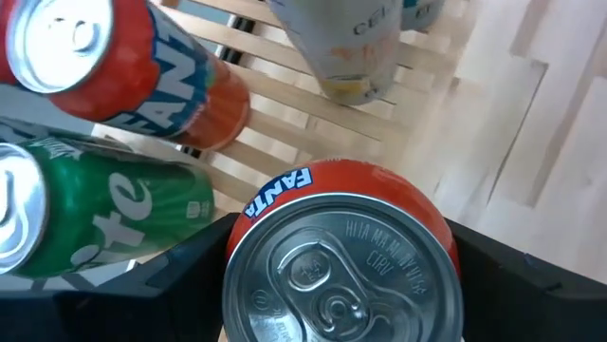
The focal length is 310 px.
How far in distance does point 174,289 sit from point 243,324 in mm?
25

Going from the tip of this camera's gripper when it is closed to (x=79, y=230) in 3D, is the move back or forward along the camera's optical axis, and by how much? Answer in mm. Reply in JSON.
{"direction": "forward", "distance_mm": 19}

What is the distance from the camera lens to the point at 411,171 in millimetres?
364

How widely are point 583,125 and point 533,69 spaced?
0.08 m

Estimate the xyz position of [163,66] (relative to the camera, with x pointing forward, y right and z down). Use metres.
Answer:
(0.139, -0.065, -0.048)

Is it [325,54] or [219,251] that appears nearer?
[219,251]

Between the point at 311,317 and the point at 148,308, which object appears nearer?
the point at 148,308

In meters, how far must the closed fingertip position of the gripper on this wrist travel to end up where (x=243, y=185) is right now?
0.14

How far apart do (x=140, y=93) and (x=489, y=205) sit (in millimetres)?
352

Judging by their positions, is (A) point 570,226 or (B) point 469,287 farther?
(A) point 570,226

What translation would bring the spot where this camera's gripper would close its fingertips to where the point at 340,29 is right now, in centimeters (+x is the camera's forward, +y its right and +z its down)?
(0.6, 0.3, -7.3)

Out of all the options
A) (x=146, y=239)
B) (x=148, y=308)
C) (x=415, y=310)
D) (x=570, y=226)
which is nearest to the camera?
(x=148, y=308)

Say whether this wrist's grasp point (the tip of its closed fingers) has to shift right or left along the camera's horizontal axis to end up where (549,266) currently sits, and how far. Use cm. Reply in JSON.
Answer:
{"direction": "right", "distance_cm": 4.5}

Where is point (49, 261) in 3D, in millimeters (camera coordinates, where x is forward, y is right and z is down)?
(127, -107, 37)

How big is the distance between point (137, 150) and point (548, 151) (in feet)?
1.35

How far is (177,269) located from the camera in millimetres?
66

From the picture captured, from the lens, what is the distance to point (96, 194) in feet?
0.44

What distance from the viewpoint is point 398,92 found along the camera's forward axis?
0.692 ft

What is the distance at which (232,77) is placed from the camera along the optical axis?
0.662 ft

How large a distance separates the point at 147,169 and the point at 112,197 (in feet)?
0.10

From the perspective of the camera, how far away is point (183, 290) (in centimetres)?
6.5

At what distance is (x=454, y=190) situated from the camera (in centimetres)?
35.0

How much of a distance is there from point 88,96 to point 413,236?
0.455ft

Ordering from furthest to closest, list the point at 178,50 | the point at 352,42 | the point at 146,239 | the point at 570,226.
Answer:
the point at 570,226 → the point at 146,239 → the point at 178,50 → the point at 352,42

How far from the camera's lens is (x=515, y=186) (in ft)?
1.10

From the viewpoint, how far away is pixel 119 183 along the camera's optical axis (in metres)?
0.14

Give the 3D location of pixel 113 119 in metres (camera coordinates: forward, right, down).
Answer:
(0.144, -0.091, -0.026)
